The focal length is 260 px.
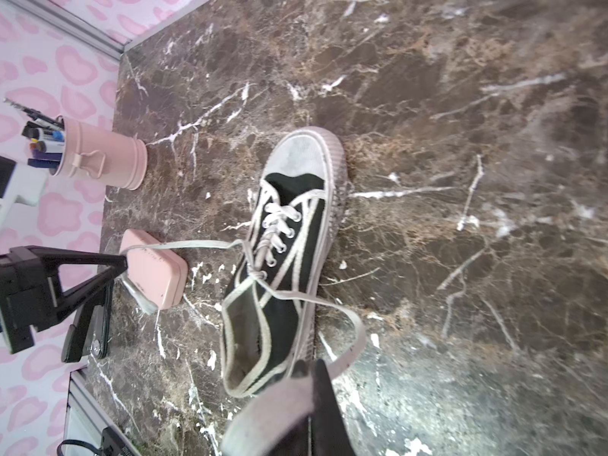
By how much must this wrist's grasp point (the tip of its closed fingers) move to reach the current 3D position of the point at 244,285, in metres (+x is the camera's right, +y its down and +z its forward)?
(-0.053, -0.003, 0.131)

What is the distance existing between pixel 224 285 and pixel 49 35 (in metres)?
0.65

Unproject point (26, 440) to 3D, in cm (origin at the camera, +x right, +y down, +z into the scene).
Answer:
(-61.4, 43.8, 57.2)

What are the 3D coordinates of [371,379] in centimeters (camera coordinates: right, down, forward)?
(6.1, 12.8, 22.7)

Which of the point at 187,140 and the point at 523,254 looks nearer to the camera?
the point at 523,254

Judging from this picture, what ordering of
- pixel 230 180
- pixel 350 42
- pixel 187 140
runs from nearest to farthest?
pixel 350 42, pixel 230 180, pixel 187 140

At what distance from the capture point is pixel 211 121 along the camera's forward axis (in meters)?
0.38

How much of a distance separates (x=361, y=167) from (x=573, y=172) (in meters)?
0.15

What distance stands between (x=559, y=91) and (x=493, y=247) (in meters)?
0.11

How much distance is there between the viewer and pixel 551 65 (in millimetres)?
172

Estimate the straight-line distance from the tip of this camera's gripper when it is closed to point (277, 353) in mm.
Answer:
127

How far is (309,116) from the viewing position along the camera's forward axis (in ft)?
0.93

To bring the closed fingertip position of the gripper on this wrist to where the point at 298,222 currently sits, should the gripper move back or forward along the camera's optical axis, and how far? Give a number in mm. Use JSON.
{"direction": "forward", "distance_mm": 135}

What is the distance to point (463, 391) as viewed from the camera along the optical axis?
7.43 inches

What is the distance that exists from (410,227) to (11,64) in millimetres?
780

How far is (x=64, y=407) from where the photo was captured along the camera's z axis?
2.030 ft

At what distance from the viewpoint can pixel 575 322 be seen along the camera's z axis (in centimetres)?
15.8

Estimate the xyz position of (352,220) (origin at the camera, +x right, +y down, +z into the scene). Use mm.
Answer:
(47, -7, 248)

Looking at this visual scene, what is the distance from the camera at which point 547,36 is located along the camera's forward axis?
17.5 centimetres

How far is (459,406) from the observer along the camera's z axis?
19.0 centimetres

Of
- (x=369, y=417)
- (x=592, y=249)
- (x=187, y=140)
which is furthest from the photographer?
(x=187, y=140)

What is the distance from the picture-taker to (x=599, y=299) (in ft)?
0.50

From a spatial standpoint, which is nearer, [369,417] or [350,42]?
[369,417]

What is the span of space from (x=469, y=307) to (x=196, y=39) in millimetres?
507

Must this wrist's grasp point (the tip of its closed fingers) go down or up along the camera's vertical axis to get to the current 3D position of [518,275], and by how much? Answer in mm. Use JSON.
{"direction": "up", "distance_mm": 20}

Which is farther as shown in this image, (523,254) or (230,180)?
(230,180)

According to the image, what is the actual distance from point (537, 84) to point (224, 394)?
0.43 metres
